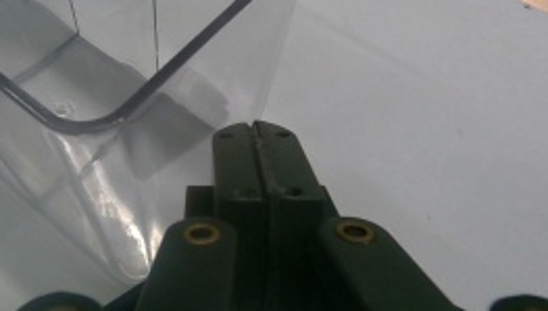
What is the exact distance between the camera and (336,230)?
0.074 meters

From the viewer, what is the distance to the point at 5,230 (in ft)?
0.417

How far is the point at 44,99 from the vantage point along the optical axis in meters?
0.152

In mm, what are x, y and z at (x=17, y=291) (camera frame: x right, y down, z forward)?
(-72, 38, 120)

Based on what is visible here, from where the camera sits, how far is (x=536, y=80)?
0.196m

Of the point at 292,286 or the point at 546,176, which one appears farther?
the point at 546,176

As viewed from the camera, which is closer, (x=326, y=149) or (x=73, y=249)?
(x=73, y=249)

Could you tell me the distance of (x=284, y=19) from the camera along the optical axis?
185mm

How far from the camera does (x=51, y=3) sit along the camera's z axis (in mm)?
175

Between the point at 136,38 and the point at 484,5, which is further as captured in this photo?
the point at 484,5

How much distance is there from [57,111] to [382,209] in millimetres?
116

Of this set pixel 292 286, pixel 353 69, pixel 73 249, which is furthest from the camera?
pixel 353 69

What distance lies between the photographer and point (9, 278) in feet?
0.398

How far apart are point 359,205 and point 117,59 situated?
103 millimetres

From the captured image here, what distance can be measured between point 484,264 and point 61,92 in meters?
0.152

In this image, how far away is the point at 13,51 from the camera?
0.528 ft

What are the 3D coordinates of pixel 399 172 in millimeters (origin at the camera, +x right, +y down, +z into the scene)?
(42, 5, 163)

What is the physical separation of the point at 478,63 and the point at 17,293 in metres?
0.188

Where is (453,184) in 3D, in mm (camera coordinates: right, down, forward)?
(60, 10, 165)

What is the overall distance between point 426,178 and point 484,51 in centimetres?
7.2

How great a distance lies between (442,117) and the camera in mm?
178

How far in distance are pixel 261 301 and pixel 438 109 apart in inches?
4.96

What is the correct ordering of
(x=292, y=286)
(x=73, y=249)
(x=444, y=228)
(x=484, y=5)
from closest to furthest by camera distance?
(x=292, y=286) < (x=73, y=249) < (x=444, y=228) < (x=484, y=5)
